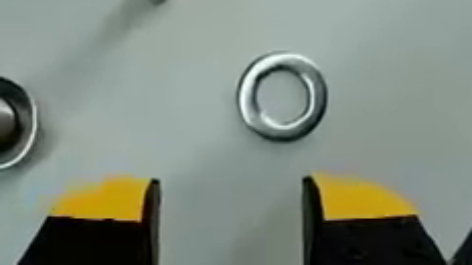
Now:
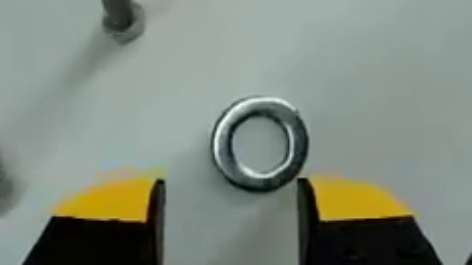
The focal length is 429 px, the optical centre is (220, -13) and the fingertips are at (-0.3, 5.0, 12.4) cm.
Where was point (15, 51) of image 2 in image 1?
[52, 10]
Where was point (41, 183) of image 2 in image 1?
[73, 136]
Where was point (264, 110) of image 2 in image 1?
[287, 65]
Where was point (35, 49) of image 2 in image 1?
[72, 9]
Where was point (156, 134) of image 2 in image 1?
[185, 88]
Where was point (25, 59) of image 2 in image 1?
[62, 18]
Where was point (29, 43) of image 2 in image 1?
[66, 3]
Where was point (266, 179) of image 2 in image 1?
[287, 129]
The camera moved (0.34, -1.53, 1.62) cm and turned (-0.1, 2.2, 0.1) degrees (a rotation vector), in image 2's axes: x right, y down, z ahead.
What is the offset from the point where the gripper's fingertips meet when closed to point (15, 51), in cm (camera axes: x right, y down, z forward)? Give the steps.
In image 1: (52, 10)
Lens distortion: too large to triangulate
Depth: about 16.3 cm
Right of the camera: about -8.6 cm
Down from the camera: about 2.7 cm
Offset = (right, down, depth) - fingertips = (-8.6, 2.7, 16.3) - (-0.3, 5.0, 12.4) = (-8.3, -2.3, 3.9) cm
Between the fingers? no
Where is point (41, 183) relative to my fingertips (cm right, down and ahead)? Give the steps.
In image 1: (73, 136)
Lens distortion: too large to triangulate
Depth: about 14.2 cm
Right of the camera: about -6.9 cm
Down from the camera: about 7.5 cm
Offset = (right, down, depth) - fingertips = (-6.9, 7.5, 14.2) - (-0.3, 5.0, 12.4) = (-6.6, 2.5, 1.8) cm
Between the fingers? no
